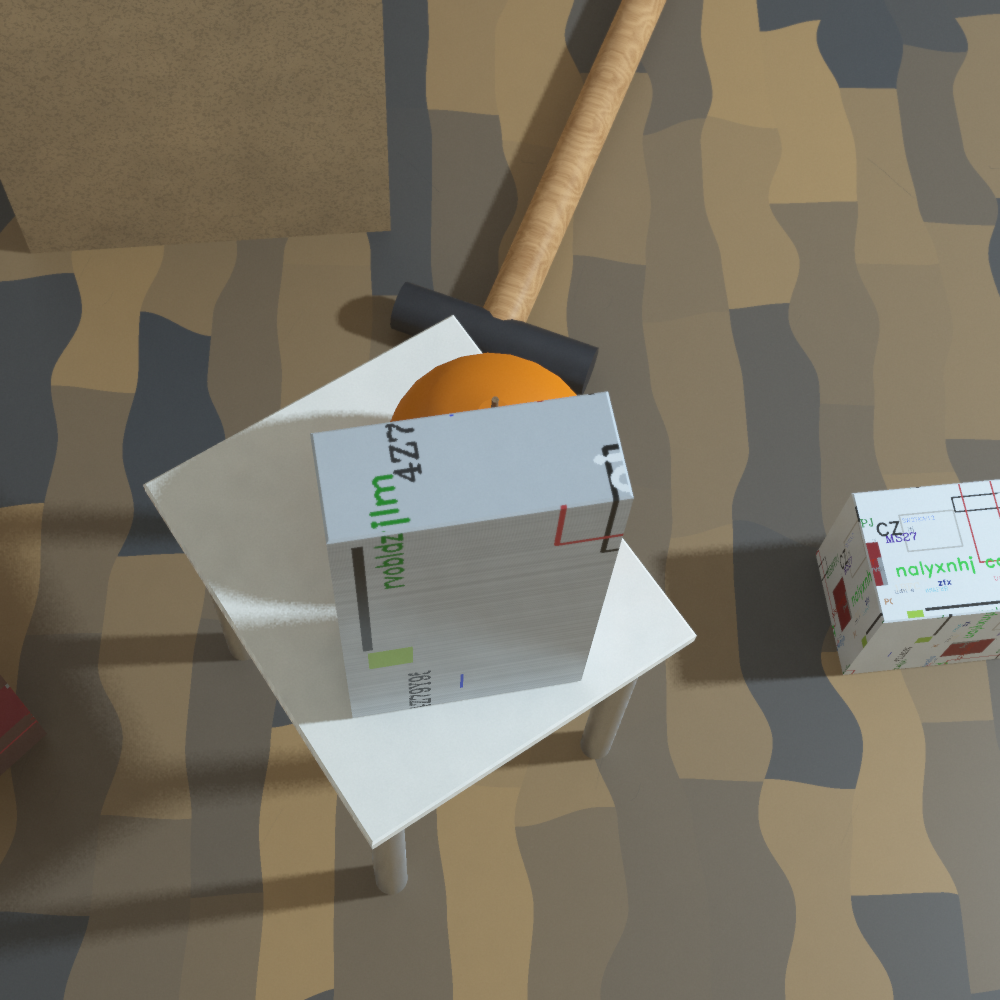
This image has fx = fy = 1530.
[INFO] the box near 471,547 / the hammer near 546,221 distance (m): 0.438
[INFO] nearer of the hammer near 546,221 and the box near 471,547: box
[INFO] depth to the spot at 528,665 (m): 0.550
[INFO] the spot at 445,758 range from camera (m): 0.564
